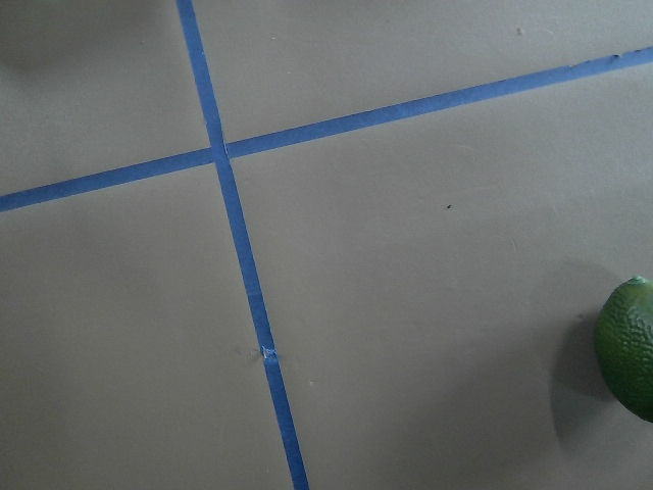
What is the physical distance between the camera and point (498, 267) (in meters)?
0.31

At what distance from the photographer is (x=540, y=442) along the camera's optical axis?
31.5cm

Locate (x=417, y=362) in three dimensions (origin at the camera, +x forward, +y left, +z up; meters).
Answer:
(0.311, -0.059, -0.075)

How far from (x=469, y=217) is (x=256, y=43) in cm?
17.6

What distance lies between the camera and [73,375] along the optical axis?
12.04 inches

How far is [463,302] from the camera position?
310mm

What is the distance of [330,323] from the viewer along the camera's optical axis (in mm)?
309

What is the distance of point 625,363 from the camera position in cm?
27.2

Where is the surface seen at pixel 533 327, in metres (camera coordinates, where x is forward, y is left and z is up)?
(0.312, -0.135, -0.052)

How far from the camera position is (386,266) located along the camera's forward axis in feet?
1.01

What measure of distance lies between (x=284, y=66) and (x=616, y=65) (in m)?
0.21

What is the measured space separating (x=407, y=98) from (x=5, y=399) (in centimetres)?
32.4

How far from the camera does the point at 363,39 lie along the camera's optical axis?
301 mm

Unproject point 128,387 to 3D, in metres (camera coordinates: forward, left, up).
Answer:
(0.307, 0.129, -0.090)

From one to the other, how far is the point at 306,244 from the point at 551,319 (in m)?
0.17

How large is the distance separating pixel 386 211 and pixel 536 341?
0.13 metres

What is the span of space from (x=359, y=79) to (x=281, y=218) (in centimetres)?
10.2

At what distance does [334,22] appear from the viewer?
0.986 ft
